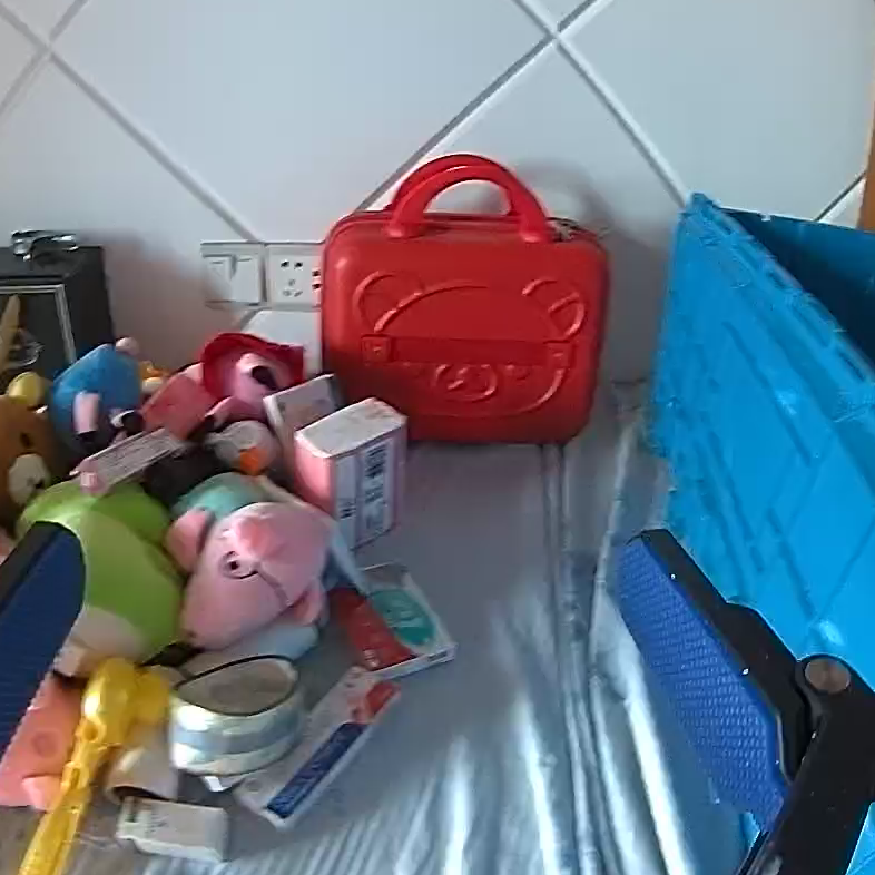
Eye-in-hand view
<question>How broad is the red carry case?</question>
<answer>I'd put it at 29.5 cm.</answer>
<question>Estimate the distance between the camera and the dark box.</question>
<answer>Estimated at 74.6 cm.</answer>
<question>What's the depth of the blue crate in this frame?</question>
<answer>25.7 cm.</answer>
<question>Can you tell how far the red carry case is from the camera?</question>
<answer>The camera is 66.9 cm from the red carry case.</answer>
